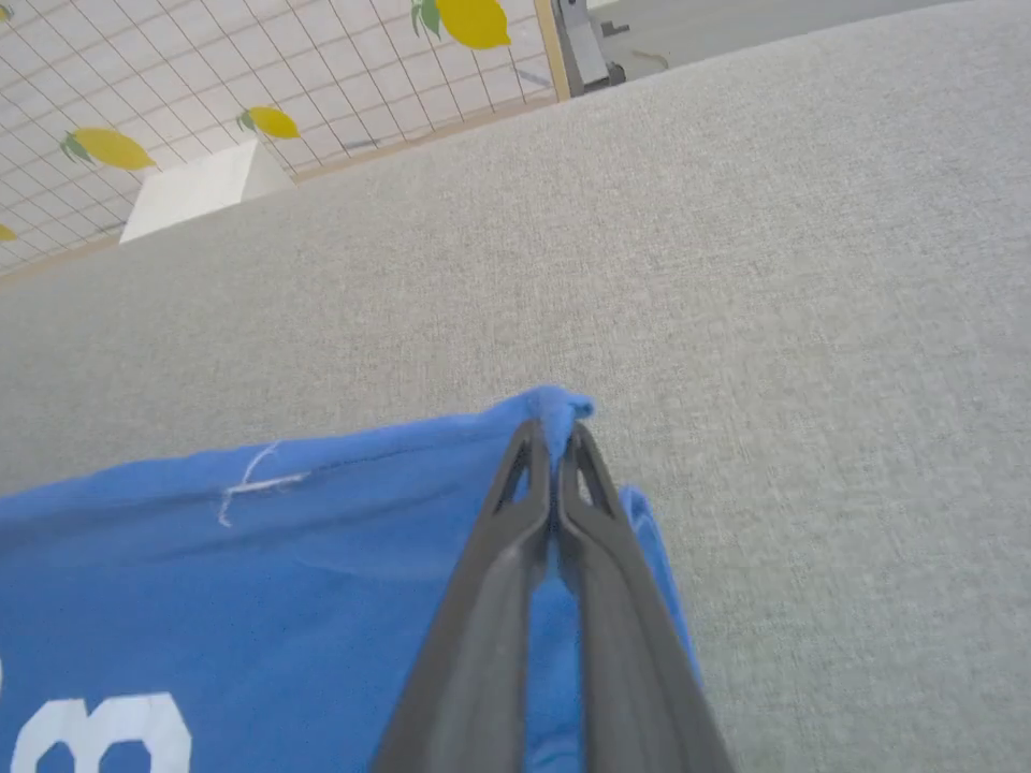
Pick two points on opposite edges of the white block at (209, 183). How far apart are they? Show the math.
True span ≈ 23.8 cm
Edge pixels: (133, 209), (277, 162)
Span in pixels = √((277 - 133)² + (209 - 162)²) = 151 px
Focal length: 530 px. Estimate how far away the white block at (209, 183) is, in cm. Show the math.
Distance from the camera = focal length × true span / span in pixels = 530 × 23.8 / 151 = 83.5 cm
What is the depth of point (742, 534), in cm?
16.6
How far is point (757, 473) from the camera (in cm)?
17.3
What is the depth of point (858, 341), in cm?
18.7
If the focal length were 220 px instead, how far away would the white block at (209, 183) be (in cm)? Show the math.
Distance from the camera = focal length × true span / span in pixels = 220 × 23.8 / 151 = 34.7 cm
